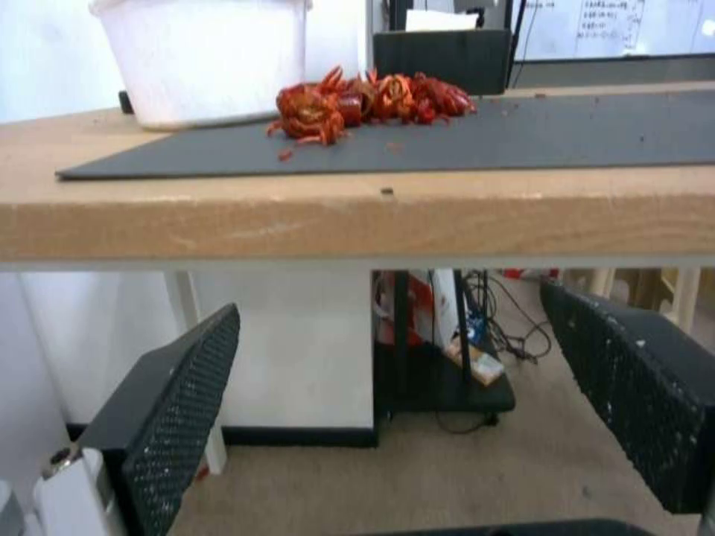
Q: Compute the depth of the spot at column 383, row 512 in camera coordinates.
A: 924 mm or so.
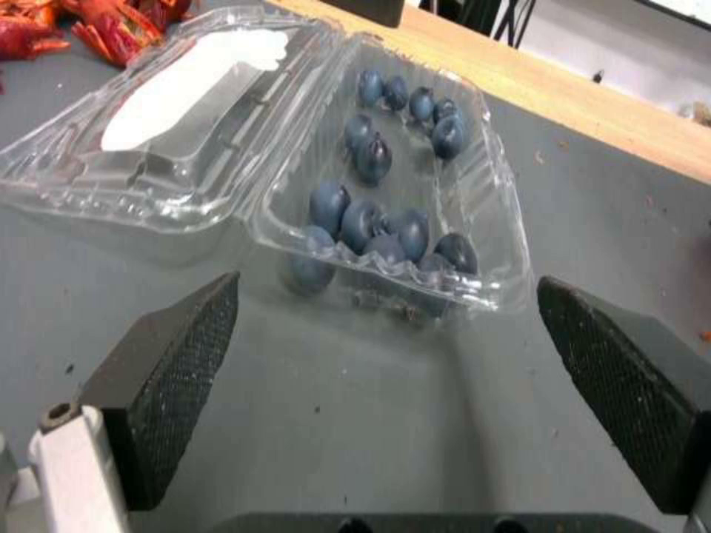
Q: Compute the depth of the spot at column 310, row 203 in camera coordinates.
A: 166 mm or so.
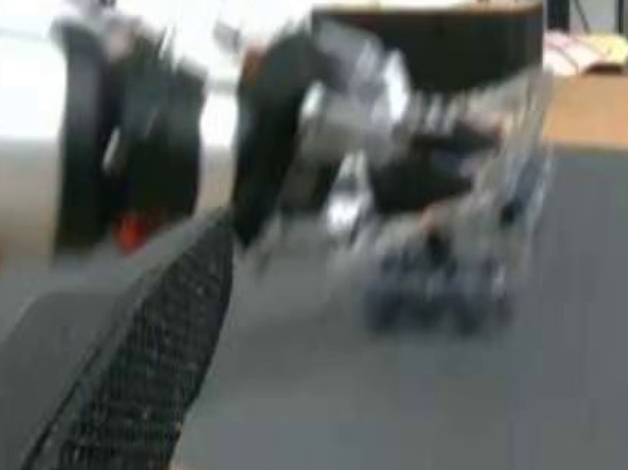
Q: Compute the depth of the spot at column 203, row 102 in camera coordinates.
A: 308 mm or so.
